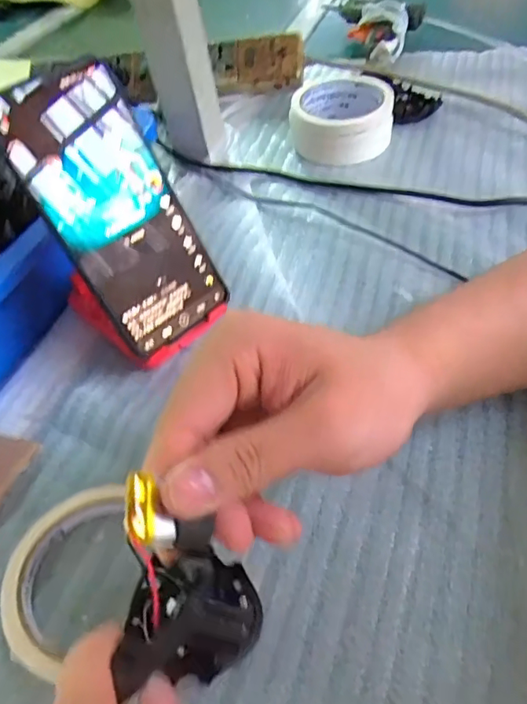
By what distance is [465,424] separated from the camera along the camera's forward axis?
303 mm

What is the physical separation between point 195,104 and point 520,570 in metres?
0.443

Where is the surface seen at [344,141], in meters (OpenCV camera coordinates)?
(0.079, -0.204, 0.515)

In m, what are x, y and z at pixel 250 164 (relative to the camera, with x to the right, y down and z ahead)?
(-0.012, -0.179, 0.509)

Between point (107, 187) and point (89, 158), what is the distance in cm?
1.8

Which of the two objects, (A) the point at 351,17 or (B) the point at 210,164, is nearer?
(B) the point at 210,164

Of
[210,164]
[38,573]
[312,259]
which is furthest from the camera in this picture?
[210,164]

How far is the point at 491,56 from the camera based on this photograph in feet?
2.114

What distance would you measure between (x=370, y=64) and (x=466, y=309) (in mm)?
474

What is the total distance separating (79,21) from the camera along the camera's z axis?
3.109 feet

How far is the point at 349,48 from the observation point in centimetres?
74.3

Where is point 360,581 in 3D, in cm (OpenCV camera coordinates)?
(4.8, 11.3, 26.0)

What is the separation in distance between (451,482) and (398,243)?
198mm

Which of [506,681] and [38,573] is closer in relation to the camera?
[506,681]

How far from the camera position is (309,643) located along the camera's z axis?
24.6cm

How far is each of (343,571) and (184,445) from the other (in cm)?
13.7

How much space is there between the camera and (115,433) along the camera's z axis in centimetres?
33.2

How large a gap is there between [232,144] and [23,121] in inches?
10.46

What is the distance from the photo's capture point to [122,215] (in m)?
0.321

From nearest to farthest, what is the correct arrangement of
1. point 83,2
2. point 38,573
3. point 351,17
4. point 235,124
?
point 38,573
point 235,124
point 351,17
point 83,2

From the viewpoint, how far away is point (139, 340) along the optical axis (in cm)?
33.3

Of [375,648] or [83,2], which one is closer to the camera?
[375,648]

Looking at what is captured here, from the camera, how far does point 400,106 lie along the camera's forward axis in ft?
1.822
